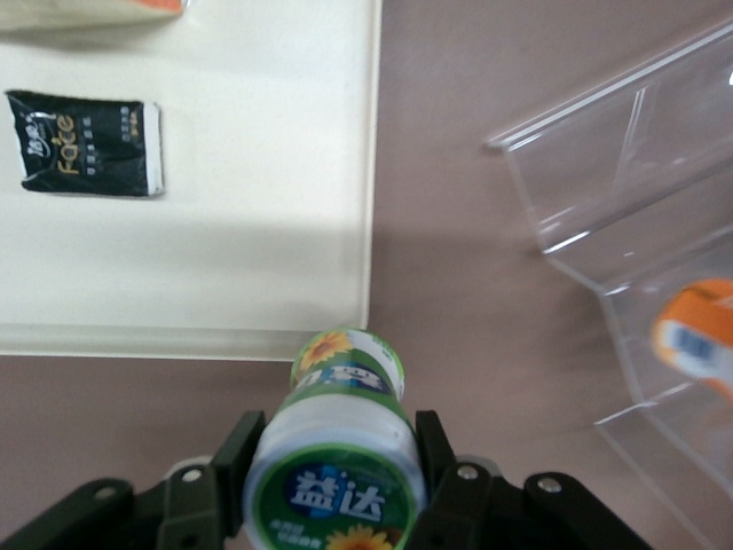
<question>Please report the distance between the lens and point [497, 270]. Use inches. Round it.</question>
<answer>Depth: 12 in.</answer>
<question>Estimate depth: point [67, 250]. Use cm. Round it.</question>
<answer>Depth: 29 cm.</answer>
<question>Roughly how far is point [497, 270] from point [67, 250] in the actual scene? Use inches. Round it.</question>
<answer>~11 in</answer>
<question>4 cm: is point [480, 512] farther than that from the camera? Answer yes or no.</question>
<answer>Yes.</answer>
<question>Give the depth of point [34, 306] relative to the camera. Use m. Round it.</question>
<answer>Close to 0.30 m.</answer>
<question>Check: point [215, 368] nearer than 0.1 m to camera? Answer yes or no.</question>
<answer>No.</answer>
